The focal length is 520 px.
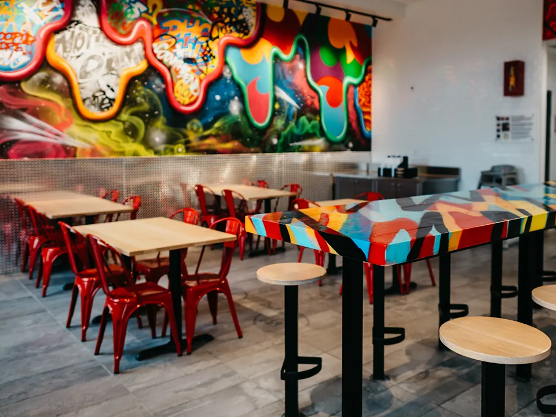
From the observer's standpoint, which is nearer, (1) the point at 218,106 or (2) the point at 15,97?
(2) the point at 15,97

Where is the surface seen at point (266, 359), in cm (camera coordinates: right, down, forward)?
(-8, 99, 339)

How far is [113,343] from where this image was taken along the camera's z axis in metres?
3.41

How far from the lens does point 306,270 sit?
2740 mm

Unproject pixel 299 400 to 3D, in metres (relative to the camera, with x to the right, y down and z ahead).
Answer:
(0.12, 1.06, 2.85)

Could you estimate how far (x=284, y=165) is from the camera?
27.4 ft

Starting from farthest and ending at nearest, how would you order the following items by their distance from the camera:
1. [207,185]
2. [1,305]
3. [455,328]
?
1. [207,185]
2. [1,305]
3. [455,328]

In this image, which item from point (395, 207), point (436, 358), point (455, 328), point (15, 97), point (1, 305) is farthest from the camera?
point (15, 97)

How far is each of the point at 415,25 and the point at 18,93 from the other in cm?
596

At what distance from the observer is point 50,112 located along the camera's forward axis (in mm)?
6141

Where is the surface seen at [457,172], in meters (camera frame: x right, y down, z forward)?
(2.83, -0.57, 7.95)

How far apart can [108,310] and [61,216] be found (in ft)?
4.67

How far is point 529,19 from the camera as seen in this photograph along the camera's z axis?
6812mm

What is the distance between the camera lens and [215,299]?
4.02m

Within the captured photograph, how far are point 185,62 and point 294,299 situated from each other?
534 cm

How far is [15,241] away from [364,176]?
495 centimetres

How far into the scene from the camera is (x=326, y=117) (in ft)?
28.9

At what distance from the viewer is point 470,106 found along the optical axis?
303 inches

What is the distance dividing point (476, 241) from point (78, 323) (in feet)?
10.9

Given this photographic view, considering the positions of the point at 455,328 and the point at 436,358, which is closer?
the point at 455,328

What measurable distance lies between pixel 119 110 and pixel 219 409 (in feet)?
15.8

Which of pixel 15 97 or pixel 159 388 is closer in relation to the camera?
pixel 159 388

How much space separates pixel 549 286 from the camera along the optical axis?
2.42m
